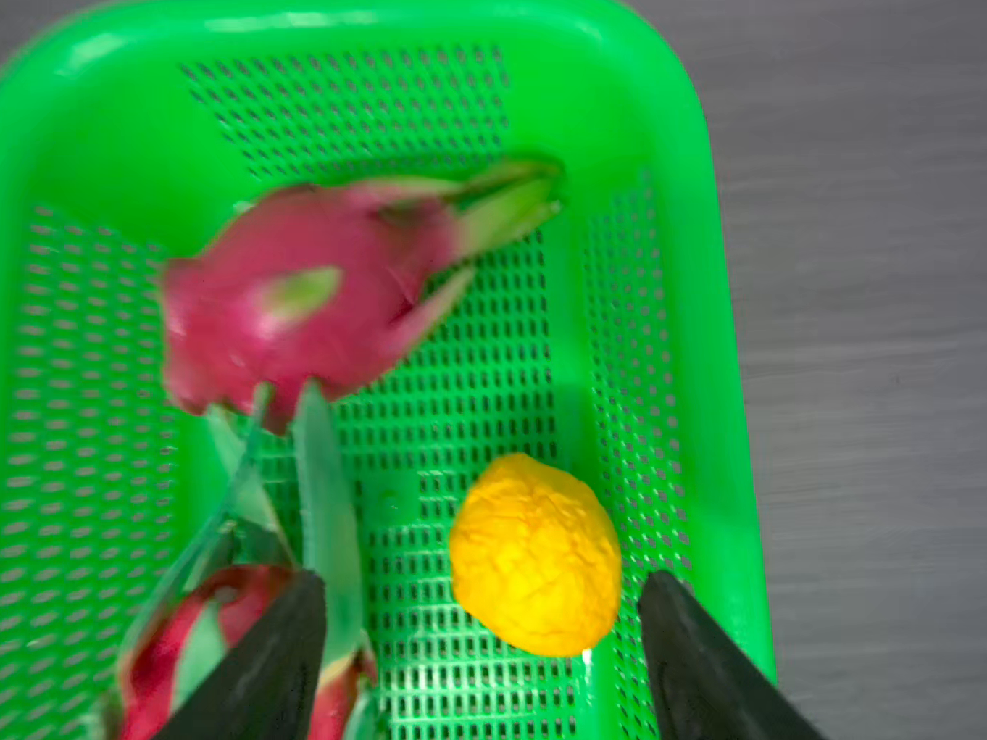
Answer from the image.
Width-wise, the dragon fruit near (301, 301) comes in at 8cm.
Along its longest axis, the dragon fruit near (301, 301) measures 17cm.
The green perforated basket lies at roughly 20cm from the camera.
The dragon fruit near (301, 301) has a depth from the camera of 17cm.
